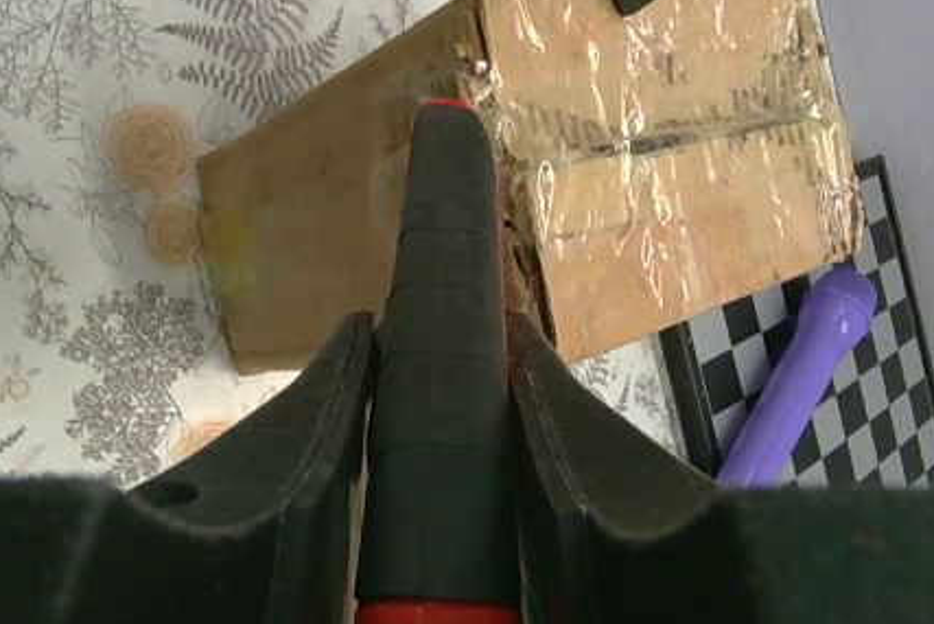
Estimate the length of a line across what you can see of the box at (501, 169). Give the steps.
Actual size ~ 27.0 cm
Endpoints: (202, 182), (849, 156)
Apparent size = sqrt((849 - 202)**2 + (182 - 156)**2) = 648 px
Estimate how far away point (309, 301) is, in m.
0.324
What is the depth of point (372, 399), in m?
0.117
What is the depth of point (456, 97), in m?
0.238
